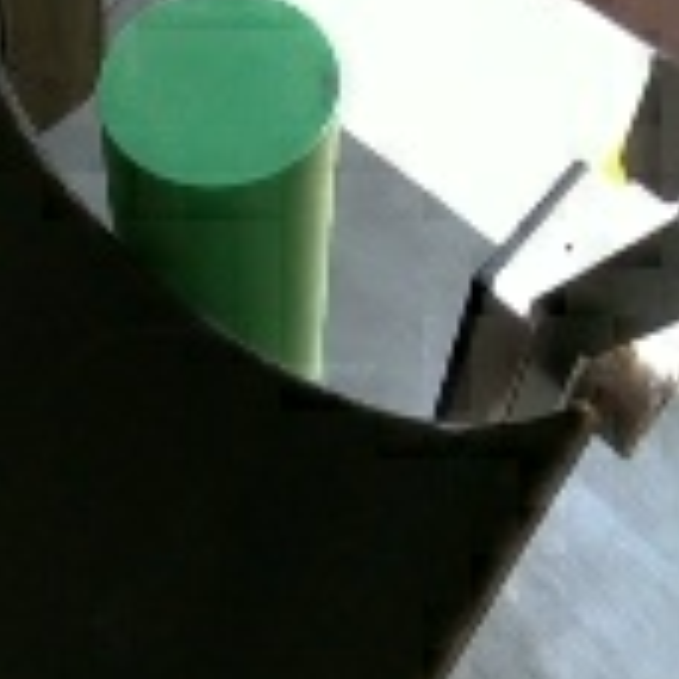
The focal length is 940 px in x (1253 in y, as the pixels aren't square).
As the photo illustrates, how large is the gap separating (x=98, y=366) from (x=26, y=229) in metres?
0.021

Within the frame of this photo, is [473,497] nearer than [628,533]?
Yes

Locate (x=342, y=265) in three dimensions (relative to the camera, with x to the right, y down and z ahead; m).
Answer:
(0.000, -0.026, 0.458)

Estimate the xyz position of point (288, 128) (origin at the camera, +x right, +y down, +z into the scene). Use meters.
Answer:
(-0.007, -0.020, 0.122)

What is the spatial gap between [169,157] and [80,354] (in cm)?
2.2

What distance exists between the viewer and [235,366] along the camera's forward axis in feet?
0.367

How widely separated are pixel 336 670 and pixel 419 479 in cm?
1.8

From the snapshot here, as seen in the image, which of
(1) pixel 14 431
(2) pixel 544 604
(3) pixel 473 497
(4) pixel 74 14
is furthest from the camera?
(2) pixel 544 604

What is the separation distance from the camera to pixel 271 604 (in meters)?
0.105

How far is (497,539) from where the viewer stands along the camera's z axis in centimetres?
9.8

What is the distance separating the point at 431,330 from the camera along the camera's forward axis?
0.442 meters

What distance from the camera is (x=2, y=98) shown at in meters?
0.134

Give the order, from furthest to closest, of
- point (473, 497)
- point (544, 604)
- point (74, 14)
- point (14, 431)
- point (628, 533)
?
point (628, 533)
point (544, 604)
point (74, 14)
point (14, 431)
point (473, 497)

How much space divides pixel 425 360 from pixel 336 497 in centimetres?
32.7

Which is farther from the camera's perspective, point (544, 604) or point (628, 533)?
point (628, 533)

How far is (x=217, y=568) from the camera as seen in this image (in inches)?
4.24

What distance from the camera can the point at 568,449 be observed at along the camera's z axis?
0.100 metres

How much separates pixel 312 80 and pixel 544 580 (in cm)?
26.7

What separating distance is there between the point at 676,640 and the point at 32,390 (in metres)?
0.299

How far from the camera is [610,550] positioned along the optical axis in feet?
1.248

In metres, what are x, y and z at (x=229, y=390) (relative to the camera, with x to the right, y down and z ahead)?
(-0.013, 0.005, 0.111)

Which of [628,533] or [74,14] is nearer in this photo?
[74,14]

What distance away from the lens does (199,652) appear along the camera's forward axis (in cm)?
10.7
